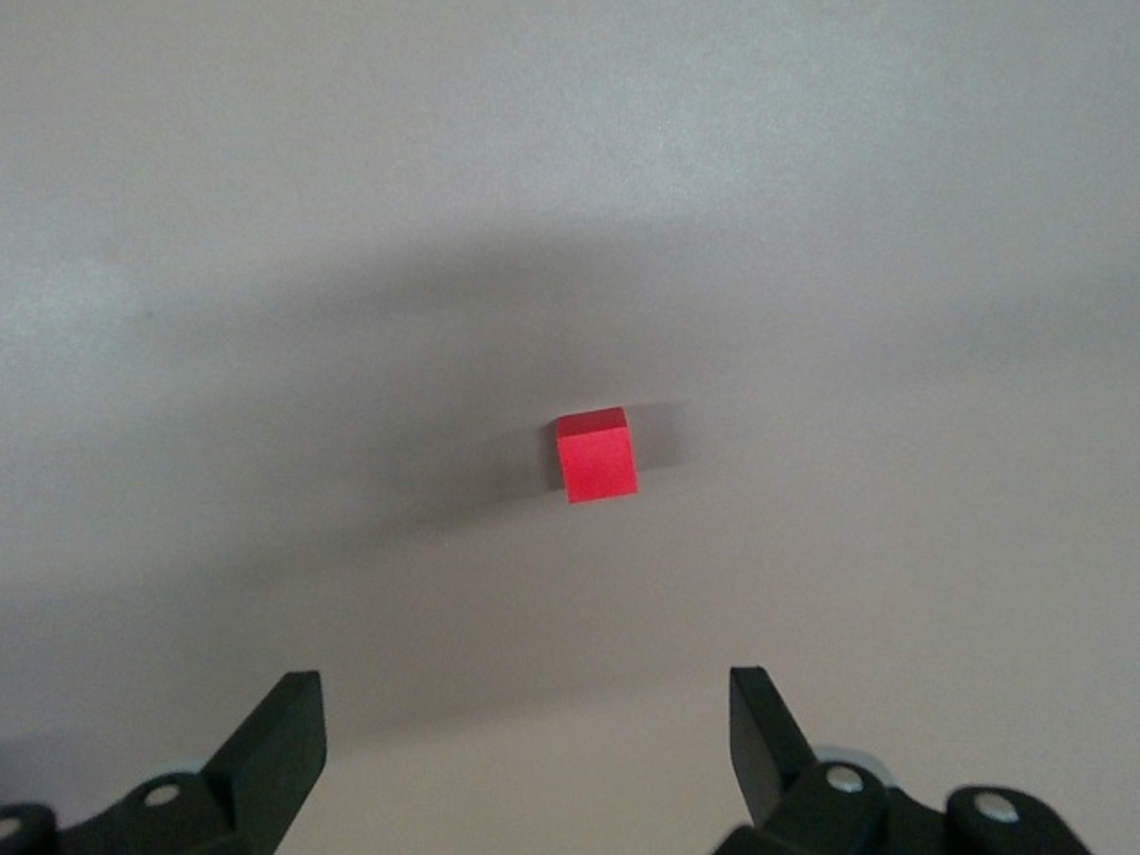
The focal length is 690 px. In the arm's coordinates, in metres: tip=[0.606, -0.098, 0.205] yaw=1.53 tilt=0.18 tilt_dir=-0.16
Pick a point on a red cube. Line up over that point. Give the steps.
Red cube: at (592, 456)
Going straight down, the gripper lands at: (555, 444)
Error right in the image ≈ 0.018 m
Error up in the image ≈ -0.005 m
Image right, in the arm's axes = (cos(yaw), sin(yaw)) = (cos(1.53), sin(1.53)) = (0.041, 0.999)
Image up, in the arm's axes = (-sin(yaw), cos(yaw)) = (-0.999, 0.041)
Move = error right · image right + error up · image up = 0.018 · (0.041, 0.999) + (-0.005) · (-0.999, 0.041) = (0.006, 0.018) m
New position = tip + move = (0.606, -0.098) + (0.006, 0.018) = (0.612, -0.080) m
Length of the move = √(0.006² + 0.018²) = 0.019 m
Lined up already (within 0.02 m)? 0.019 < 0.02, so yes
